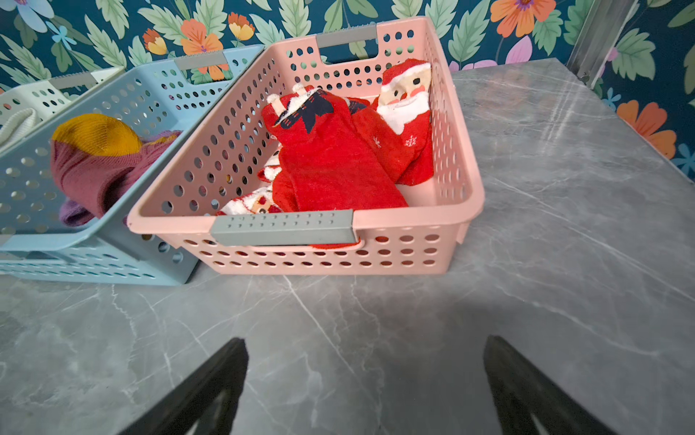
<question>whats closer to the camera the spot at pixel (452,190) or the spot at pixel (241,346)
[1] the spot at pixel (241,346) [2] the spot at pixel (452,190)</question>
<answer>1</answer>
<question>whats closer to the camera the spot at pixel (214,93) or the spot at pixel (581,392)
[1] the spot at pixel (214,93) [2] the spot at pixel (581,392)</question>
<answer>2</answer>
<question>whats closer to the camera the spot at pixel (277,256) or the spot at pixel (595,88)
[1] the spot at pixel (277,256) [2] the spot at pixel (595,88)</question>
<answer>1</answer>
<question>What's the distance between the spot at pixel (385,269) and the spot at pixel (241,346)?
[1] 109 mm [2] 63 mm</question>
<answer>1</answer>
